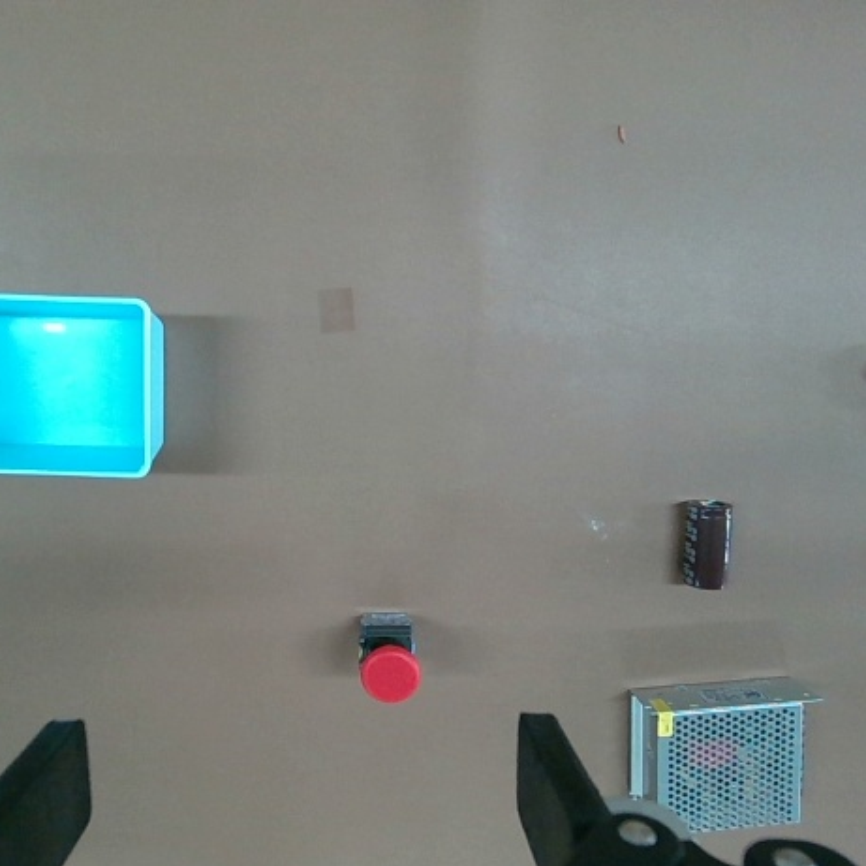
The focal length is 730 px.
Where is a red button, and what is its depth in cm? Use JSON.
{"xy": [391, 675], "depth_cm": 47.9}
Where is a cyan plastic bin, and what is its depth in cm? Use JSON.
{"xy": [29, 384], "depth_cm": 51.2}
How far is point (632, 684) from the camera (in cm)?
56.2
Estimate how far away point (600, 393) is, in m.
0.53
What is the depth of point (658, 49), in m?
0.49
